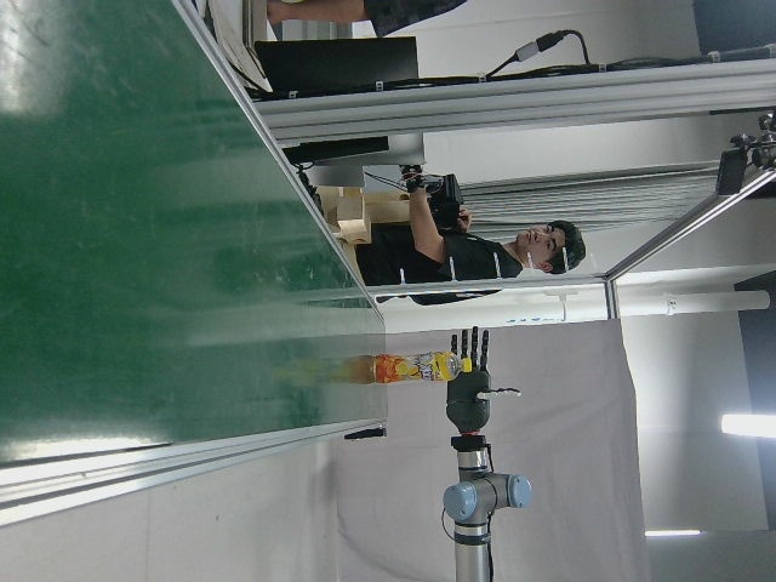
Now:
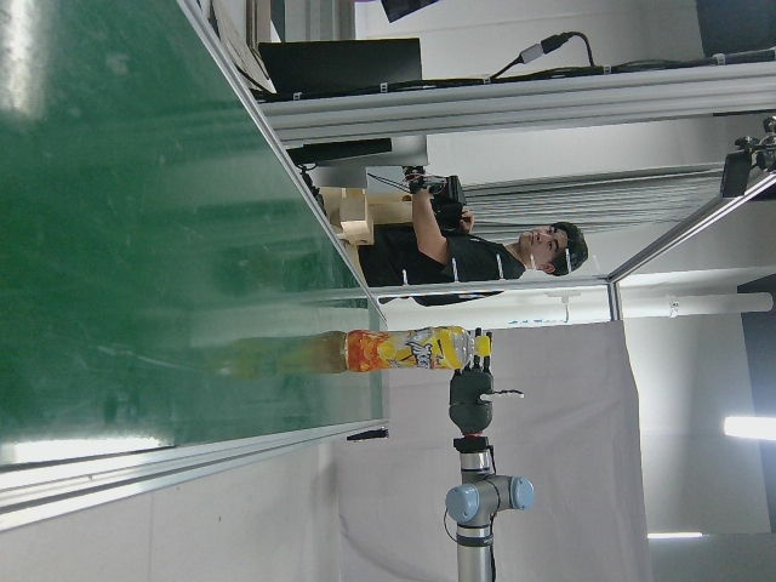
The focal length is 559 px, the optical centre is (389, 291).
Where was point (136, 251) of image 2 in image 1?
[129, 249]
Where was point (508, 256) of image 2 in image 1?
[506, 255]
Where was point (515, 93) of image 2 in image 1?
[512, 91]
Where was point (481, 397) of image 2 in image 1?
[479, 395]
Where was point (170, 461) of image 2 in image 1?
[166, 458]
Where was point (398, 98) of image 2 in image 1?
[394, 97]
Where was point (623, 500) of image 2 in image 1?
[621, 497]
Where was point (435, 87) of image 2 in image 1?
[431, 86]
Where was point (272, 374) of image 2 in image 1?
[268, 372]
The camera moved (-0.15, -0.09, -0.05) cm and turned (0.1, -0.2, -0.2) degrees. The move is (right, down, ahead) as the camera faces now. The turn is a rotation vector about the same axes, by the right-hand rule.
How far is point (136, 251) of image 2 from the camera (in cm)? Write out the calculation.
In image 1: (129, 249)
Lens distortion: small
With the camera's turn undone = (129, 249) rotated by (-0.1, 0.2, 0.2) degrees = (132, 249)
Shift in x = 132 - 136 = -4 px, too small to triangulate
Estimated depth ≈ 25.4 cm
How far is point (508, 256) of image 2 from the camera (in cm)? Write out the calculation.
In image 1: (506, 255)
Lens distortion: small
With the camera's turn undone = (506, 255) rotated by (-0.1, 0.2, 0.2) degrees = (508, 256)
Shift in x = 508 - 508 = 0 px, too small to triangulate
Estimated depth ≈ 226.8 cm
